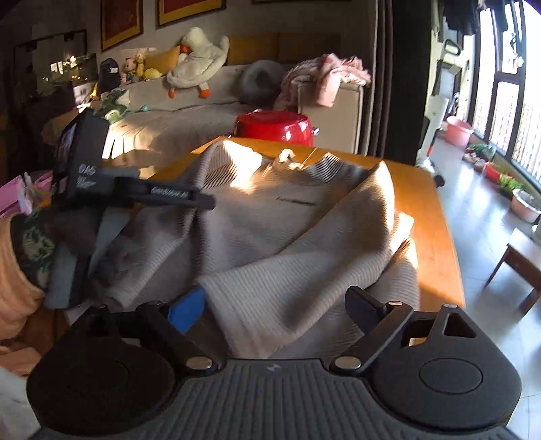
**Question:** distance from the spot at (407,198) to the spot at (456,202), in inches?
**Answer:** 58.7 in

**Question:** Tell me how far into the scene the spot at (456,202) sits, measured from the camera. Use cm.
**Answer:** 142.4 cm

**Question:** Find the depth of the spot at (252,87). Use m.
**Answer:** 1.364 m

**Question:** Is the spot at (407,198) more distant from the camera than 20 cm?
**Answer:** yes

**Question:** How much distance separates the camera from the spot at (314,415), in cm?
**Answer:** 4.0 cm

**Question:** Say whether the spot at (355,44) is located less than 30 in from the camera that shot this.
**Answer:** no

